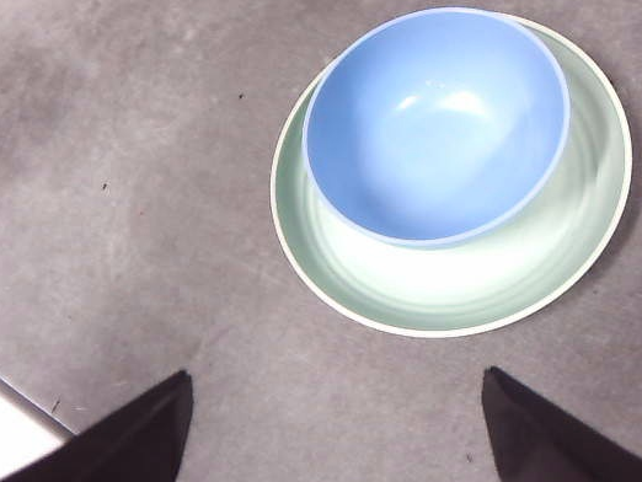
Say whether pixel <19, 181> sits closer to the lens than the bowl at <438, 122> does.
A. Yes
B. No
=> B. No
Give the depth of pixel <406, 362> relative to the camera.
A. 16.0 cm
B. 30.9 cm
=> B. 30.9 cm
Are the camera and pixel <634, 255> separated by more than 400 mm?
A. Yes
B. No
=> B. No
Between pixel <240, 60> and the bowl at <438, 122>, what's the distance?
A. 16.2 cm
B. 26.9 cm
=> A. 16.2 cm
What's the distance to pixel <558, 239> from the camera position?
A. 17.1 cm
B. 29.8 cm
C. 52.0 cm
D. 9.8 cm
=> B. 29.8 cm
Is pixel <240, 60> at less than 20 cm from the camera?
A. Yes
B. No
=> B. No
